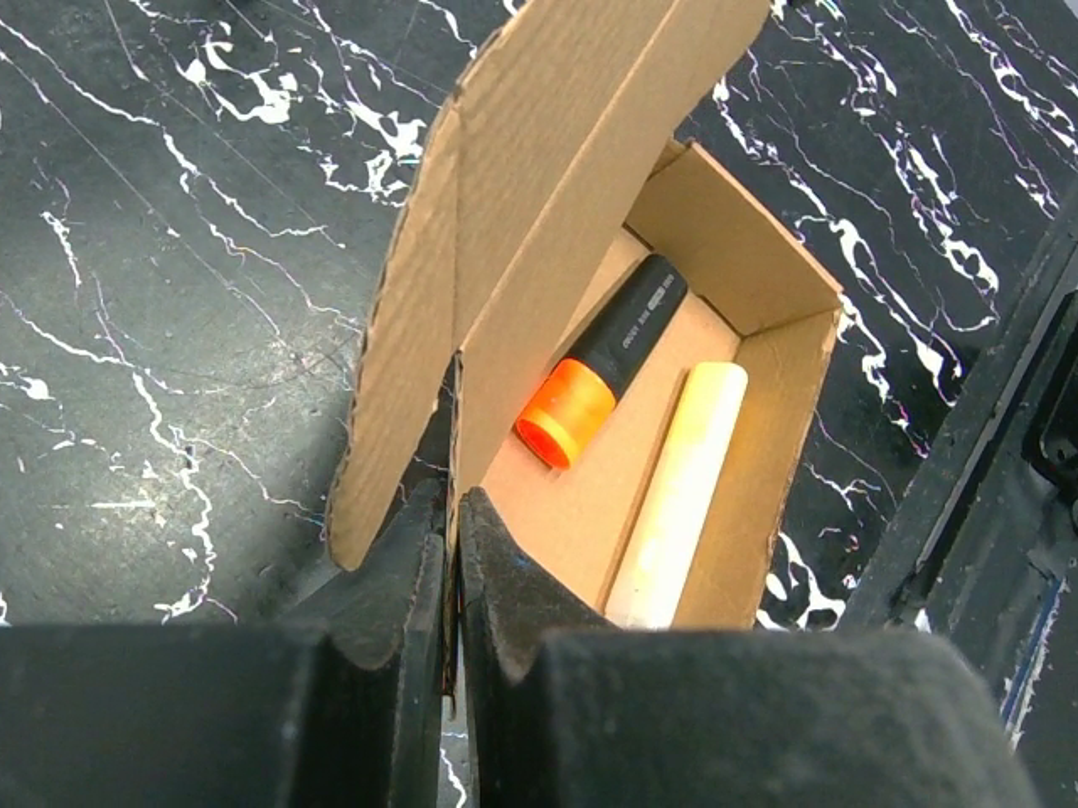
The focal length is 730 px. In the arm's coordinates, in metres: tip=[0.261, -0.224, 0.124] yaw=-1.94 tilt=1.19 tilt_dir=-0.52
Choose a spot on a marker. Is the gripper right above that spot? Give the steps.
Marker: pixel (568, 411)
Where the gripper would land: (342, 547)
Offset right in the image ≈ 0.071 m
Offset up in the image ≈ 0.048 m
Image right, in the arm's axes = (cos(yaw), sin(yaw)) = (cos(-1.94), sin(-1.94)) = (-0.361, -0.933)
Image up, in the arm's axes = (-sin(yaw), cos(yaw)) = (0.933, -0.361)
Move = offset right × image right + offset up × image up = 0.071 × (-0.361, -0.933) + 0.048 × (0.933, -0.361) = (0.019, -0.084) m
Target = tip + move = (0.261, -0.224) + (0.019, -0.084) = (0.280, -0.308) m
Length of the move = √(0.019² + (-0.084)²) = 0.086 m
Lined up (within 0.02 m)? 0.086 ≥ 0.02, so no
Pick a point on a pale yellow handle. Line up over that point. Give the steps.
Pale yellow handle: pixel (657, 559)
Where the gripper would land: (342, 547)
Offset right in the image ≈ 0.109 m
Offset up in the image ≈ -0.002 m
Image right, in the arm's axes = (cos(yaw), sin(yaw)) = (cos(-1.94), sin(-1.94)) = (-0.361, -0.933)
Image up, in the arm's axes = (-sin(yaw), cos(yaw)) = (0.933, -0.361)
Move = offset right × image right + offset up × image up = 0.109 × (-0.361, -0.933) + (-0.002) × (0.933, -0.361) = (-0.041, -0.101) m
Target = tip + move = (0.261, -0.224) + (-0.041, -0.101) = (0.220, -0.325) m
Length of the move = √((-0.041)² + (-0.101)²) = 0.109 m
Lined up already (within 0.02 m)? 0.109 ≥ 0.02, so no
